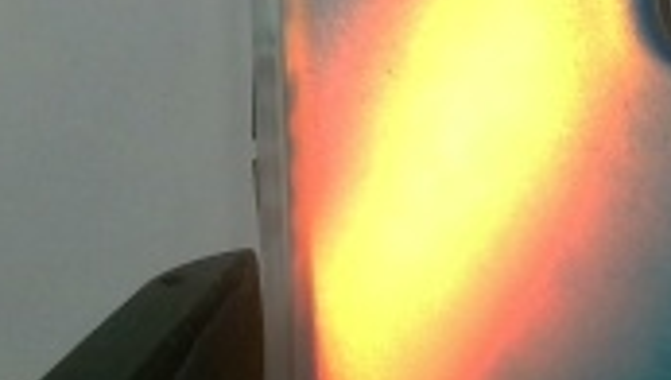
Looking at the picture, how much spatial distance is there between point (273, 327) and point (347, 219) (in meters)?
0.014

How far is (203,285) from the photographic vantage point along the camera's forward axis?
3.39 inches

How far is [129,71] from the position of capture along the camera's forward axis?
0.124 m

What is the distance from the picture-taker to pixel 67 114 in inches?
4.87

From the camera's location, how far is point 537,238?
0.087 metres

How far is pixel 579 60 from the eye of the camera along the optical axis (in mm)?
92

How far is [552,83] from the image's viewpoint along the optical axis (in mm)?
92

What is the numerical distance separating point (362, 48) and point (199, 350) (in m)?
0.039

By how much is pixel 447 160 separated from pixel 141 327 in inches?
1.39

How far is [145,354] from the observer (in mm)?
75

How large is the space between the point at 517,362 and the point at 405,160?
25 millimetres

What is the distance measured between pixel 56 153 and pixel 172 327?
51mm

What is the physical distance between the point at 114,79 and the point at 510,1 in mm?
57

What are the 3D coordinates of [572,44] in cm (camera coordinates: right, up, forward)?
(2.6, 1.6, 9.2)

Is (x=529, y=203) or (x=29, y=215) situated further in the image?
(x=29, y=215)

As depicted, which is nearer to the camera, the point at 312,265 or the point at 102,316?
the point at 312,265

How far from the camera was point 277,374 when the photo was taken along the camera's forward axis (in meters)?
0.090

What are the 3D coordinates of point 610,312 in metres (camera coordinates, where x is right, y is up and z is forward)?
(0.028, -0.012, 0.082)

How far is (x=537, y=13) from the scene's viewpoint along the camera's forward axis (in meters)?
0.094

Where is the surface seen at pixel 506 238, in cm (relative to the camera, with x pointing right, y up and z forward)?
(1.8, -0.5, 8.7)

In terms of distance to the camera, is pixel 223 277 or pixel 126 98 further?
pixel 126 98
